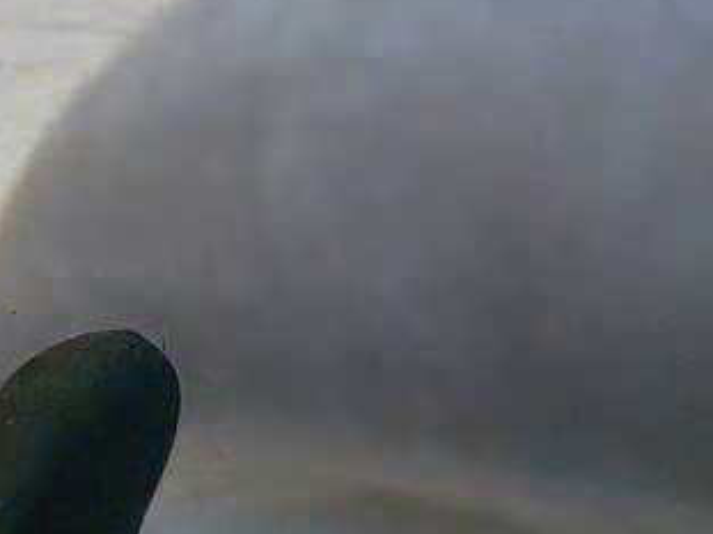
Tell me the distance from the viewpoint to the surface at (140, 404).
about 0.093 m
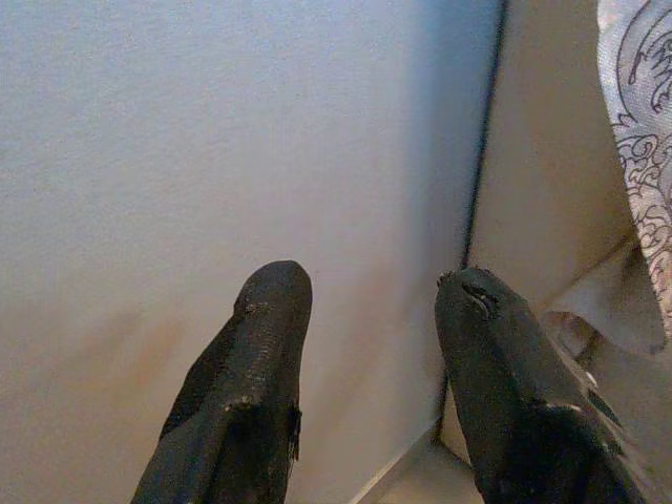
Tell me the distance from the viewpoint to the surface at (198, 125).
about 0.229 m
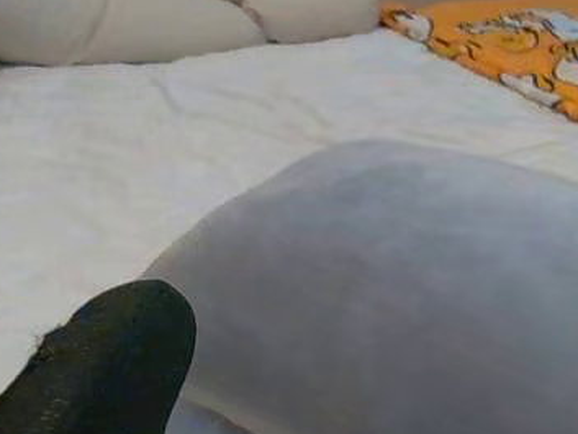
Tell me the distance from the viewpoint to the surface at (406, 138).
about 0.761 m
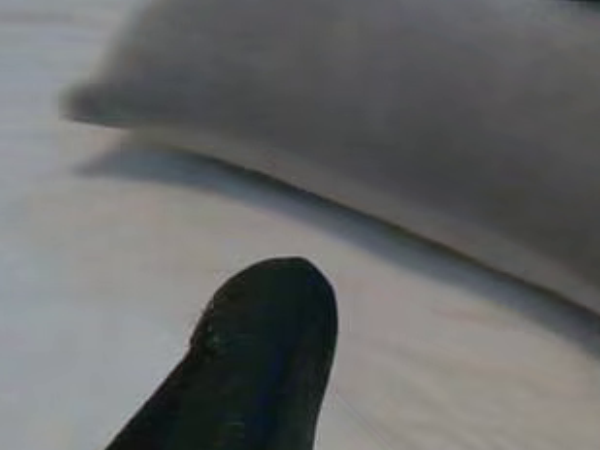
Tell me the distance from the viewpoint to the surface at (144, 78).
about 0.428 m
